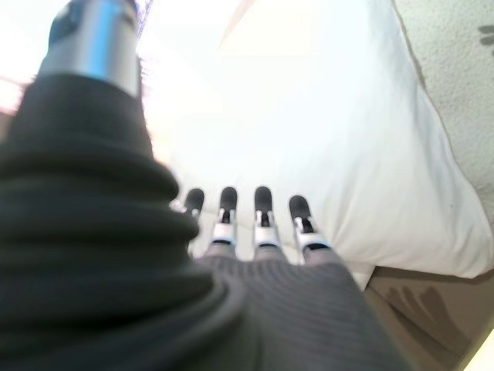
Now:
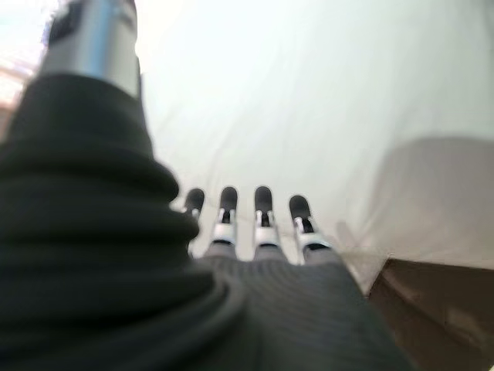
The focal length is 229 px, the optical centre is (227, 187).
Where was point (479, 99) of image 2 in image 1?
[415, 155]
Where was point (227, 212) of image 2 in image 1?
on the gripper
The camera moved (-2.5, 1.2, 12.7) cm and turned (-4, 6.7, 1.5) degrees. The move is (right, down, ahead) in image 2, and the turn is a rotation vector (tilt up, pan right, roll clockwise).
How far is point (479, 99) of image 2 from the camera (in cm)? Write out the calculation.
In image 1: (415, 155)
Lens distortion: too large to triangulate
Estimated depth: about 21.9 cm
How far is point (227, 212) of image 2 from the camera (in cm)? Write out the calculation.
In image 1: it moves with the camera, so can't triangulate
Estimated depth: about 15.6 cm
